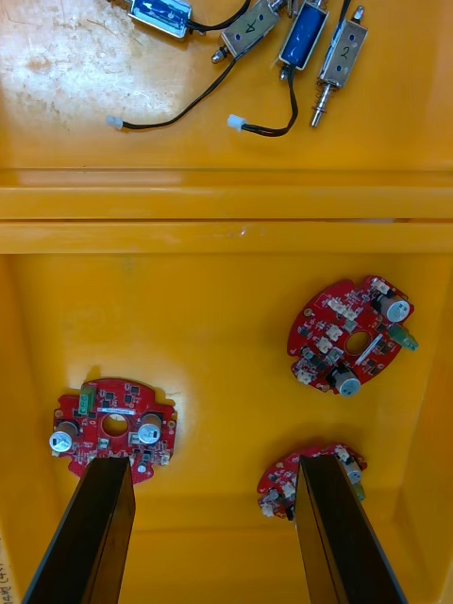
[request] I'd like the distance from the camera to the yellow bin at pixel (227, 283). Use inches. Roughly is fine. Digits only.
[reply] 10
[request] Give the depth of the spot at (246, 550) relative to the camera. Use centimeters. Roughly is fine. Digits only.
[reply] 31
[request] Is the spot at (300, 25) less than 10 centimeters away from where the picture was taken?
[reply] No
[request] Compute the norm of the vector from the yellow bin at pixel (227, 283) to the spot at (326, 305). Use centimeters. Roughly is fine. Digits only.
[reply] 7
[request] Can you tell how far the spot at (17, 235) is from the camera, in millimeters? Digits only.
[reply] 172
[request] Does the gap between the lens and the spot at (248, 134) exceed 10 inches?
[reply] No
